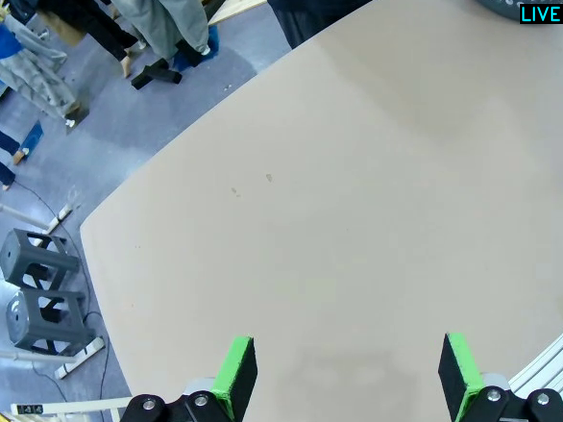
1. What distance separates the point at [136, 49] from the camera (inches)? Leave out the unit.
82.3
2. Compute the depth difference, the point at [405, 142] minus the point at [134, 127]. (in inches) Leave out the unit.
-57.1
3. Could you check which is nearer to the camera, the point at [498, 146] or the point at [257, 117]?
point at [498, 146]
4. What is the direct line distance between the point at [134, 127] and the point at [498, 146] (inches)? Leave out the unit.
76.0
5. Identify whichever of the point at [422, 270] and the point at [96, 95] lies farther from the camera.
point at [96, 95]
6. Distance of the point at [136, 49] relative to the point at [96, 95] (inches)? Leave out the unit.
17.2
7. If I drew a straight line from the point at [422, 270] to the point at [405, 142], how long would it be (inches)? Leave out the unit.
6.6
